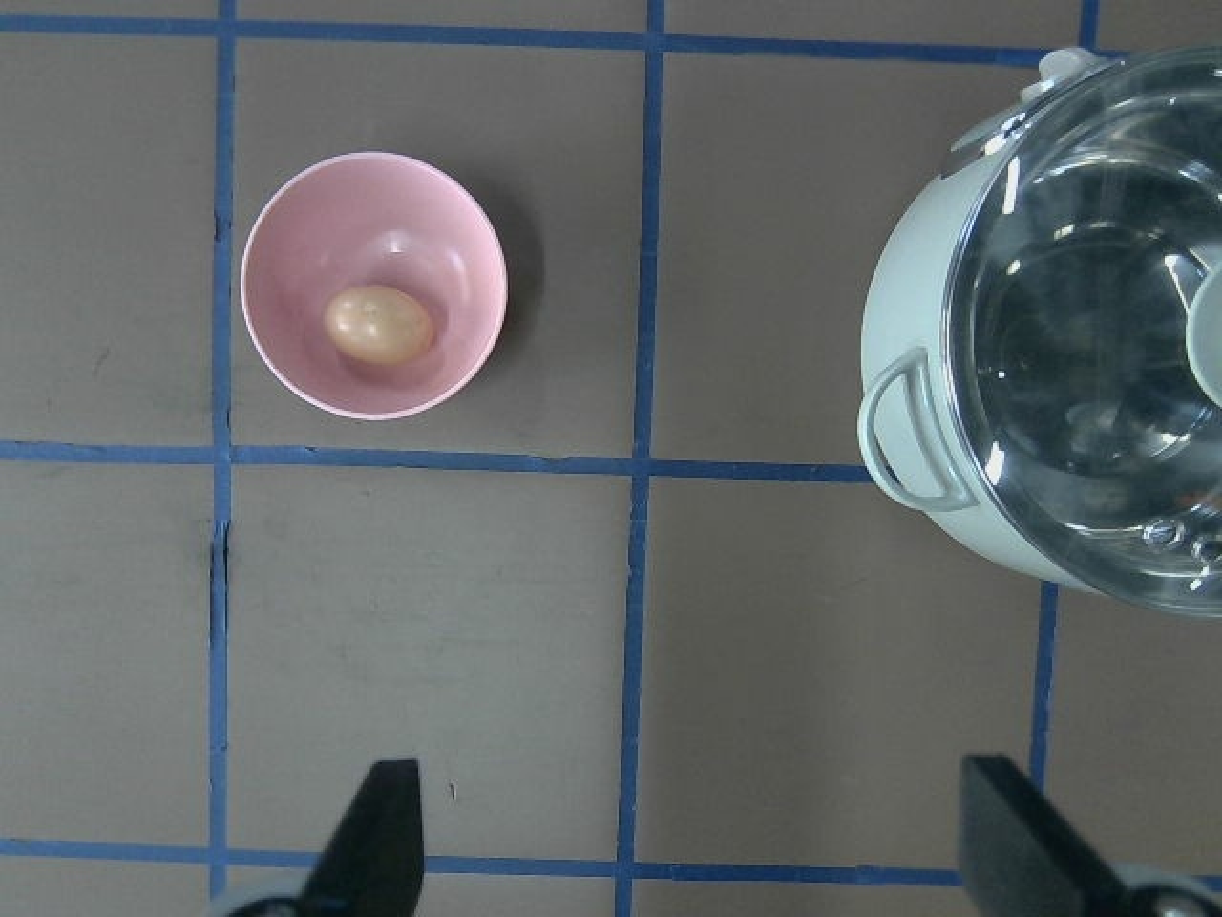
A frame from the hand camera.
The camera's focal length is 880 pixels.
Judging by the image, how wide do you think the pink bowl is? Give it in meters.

Maybe 0.135 meters.

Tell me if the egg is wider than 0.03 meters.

yes

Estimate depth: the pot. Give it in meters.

That's 0.457 meters.

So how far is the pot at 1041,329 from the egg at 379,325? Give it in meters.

The distance is about 0.349 meters.

